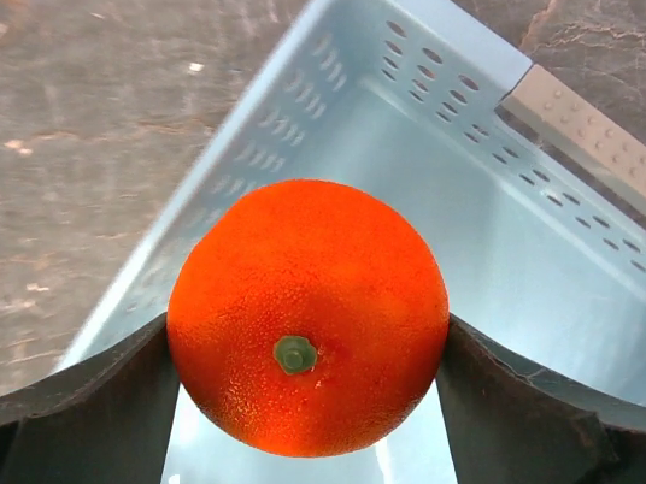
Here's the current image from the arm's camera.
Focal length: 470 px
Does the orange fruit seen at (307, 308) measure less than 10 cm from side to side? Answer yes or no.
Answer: yes
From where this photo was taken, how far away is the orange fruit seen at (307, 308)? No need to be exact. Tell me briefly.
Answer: 11 cm from the camera.
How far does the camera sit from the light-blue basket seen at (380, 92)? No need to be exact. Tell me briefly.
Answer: About 22 cm.
